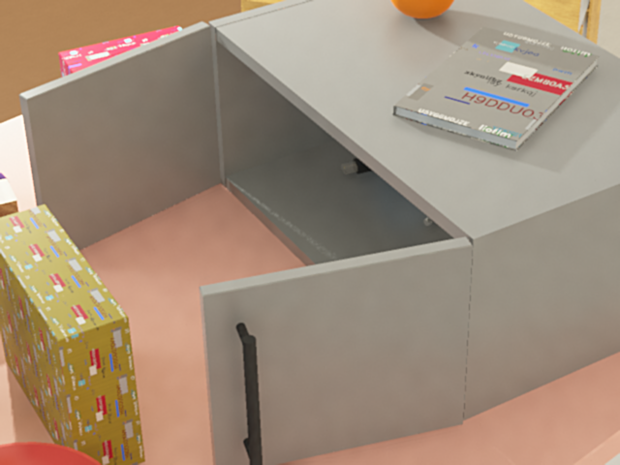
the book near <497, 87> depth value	4.5 ft
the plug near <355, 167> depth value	5.3 ft
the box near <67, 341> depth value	3.8 ft
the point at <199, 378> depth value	4.5 ft
